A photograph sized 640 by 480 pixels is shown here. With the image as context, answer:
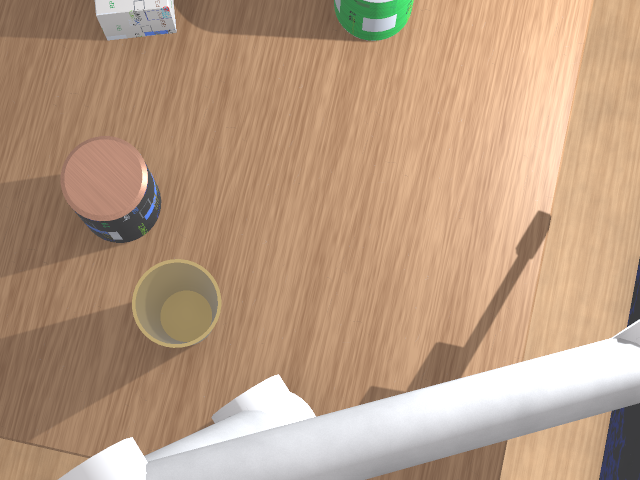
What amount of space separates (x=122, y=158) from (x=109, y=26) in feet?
0.531

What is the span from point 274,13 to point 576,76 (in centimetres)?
29.1

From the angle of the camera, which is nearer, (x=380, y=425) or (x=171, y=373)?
(x=380, y=425)

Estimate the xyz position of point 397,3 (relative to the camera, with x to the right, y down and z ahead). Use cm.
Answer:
(6.8, -20.8, 119.9)

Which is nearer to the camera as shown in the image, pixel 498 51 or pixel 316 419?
pixel 316 419

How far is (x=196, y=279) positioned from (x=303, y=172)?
0.495 feet

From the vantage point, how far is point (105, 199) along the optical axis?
1147 mm

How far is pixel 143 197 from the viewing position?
3.788 feet

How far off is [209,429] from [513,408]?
0.230 metres

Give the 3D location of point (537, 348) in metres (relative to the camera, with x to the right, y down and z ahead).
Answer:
(0.307, 0.153, 1.925)

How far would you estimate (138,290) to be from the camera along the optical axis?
1.156 meters

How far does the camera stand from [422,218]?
1.257m

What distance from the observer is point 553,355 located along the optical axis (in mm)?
963

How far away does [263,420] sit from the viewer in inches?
41.73

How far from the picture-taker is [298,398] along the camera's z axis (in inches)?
47.02

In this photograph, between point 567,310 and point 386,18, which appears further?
point 567,310

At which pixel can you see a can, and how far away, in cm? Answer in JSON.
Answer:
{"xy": [111, 189], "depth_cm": 114.9}

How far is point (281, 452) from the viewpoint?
90.1cm
